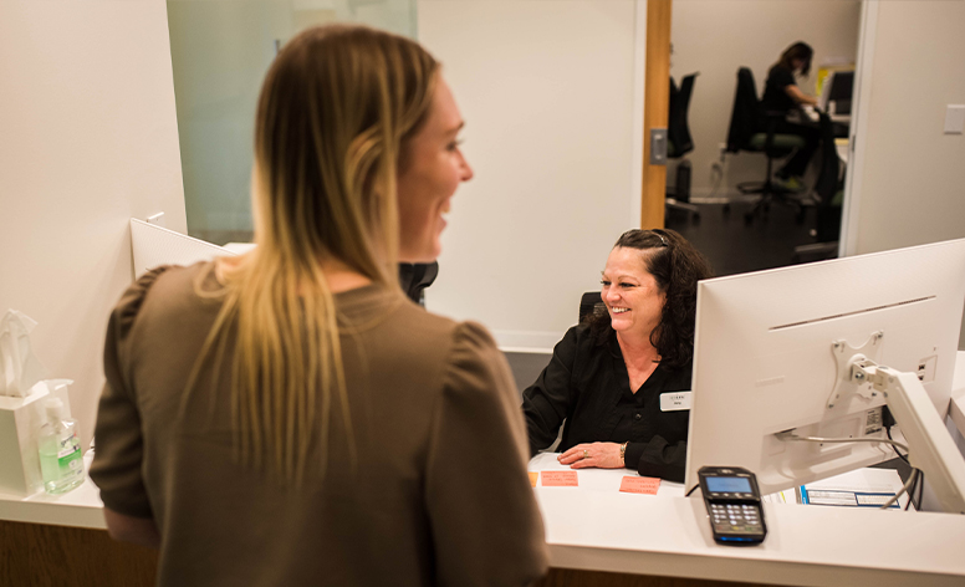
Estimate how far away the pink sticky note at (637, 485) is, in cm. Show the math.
Edges: (620, 483), (659, 486)
Real span ≈ 8.5 cm
Span in pixels = √((659 − 620)² + (486 − 483)²) = 39 px
Focal length ≈ 740 px
Distance = focal length × real span / span in pixels = 740 × 8.5 / 39 = 161.3 cm
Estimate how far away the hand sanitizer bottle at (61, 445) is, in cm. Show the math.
Edges: (51, 397), (66, 492)
Real span ≈ 17.6 cm
Span in pixels = √((66 − 51)² + (492 − 397)²) = 96 px
Distance = focal length × real span / span in pixels = 740 × 17.6 / 96 = 135.7 cm
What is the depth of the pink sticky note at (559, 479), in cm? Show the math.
Edges: (540, 478), (577, 478)
Real span ≈ 8.4 cm
Span in pixels = 577 − 540 = 37 px
Distance = focal length × real span / span in pixels = 740 × 8.4 / 37 = 168.0 cm
